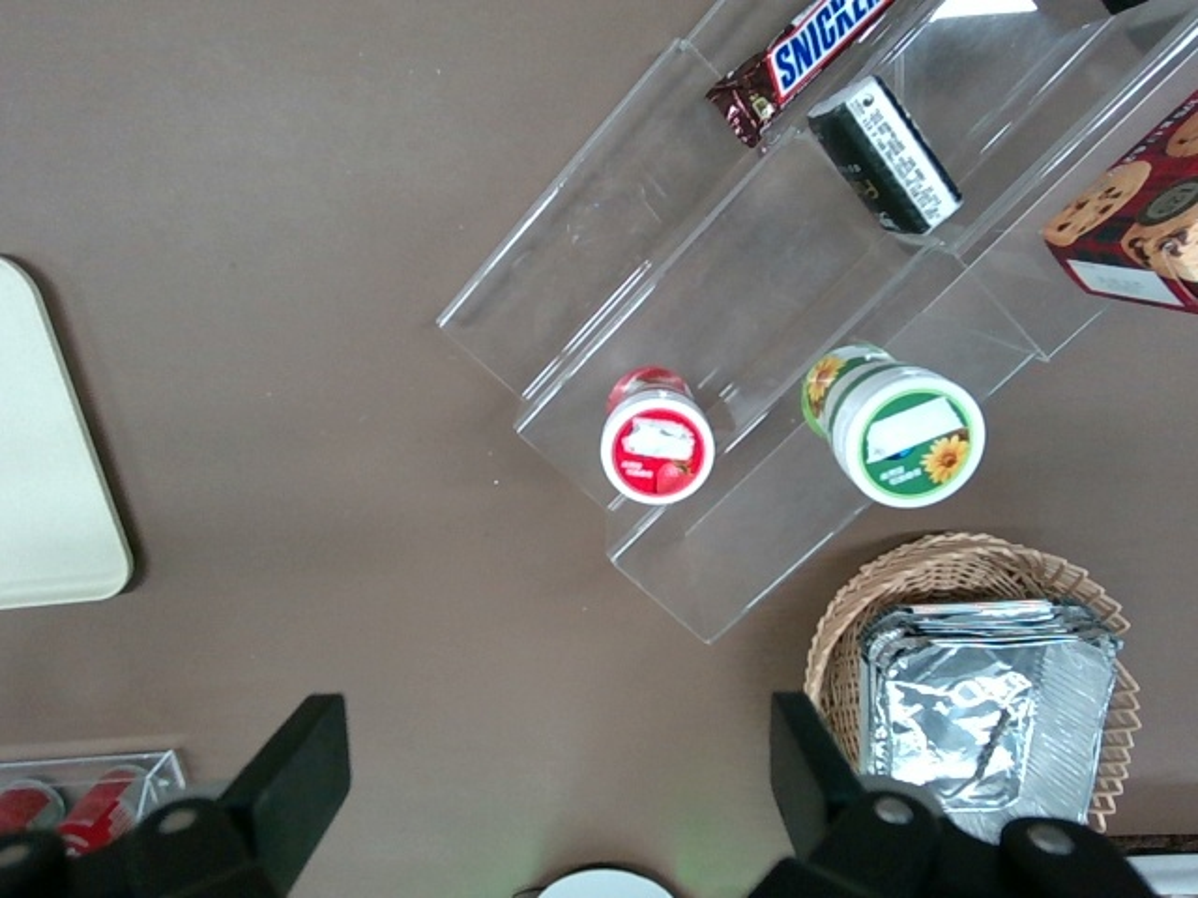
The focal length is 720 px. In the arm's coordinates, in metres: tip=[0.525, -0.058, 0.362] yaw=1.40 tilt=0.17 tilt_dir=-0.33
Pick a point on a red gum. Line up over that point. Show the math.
Red gum: pixel (656, 444)
Where the gripper would land: (599, 439)
Gap right in the picture: about 0.027 m
Gap up in the picture: about -0.002 m
Picture right, in the arm's axes = (cos(yaw), sin(yaw)) = (cos(1.40), sin(1.40)) = (0.170, 0.985)
Picture up, in the arm's axes = (-sin(yaw), cos(yaw)) = (-0.985, 0.170)
Move = gap right * picture right + gap up * picture up = 0.027 * (0.170, 0.985) + (-0.002) * (-0.985, 0.170) = (0.007, 0.026) m
Goal = tip + move = (0.525, -0.058) + (0.007, 0.026) = (0.532, -0.032) m
Length of the move = sqrt(0.007^2 + 0.026^2) = 0.027 m
Lined up already (within 0.02 m)? 0.027 >= 0.02, so no
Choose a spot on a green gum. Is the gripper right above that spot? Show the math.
Green gum: pixel (905, 433)
Where the gripper would land: (599, 439)
Gap right in the picture: about 0.120 m
Gap up in the picture: about 0.020 m
Picture right, in the arm's axes = (cos(yaw), sin(yaw)) = (cos(1.40), sin(1.40)) = (0.170, 0.985)
Picture up, in the arm's axes = (-sin(yaw), cos(yaw)) = (-0.985, 0.170)
Move = gap right * picture right + gap up * picture up = 0.120 * (0.170, 0.985) + 0.020 * (-0.985, 0.170) = (0.001, 0.122) m
Goal = tip + move = (0.525, -0.058) + (0.001, 0.122) = (0.526, 0.064) m
Length of the move = sqrt(0.001^2 + 0.122^2) = 0.122 m
Lined up (within 0.02 m)? 0.122 >= 0.02, so no
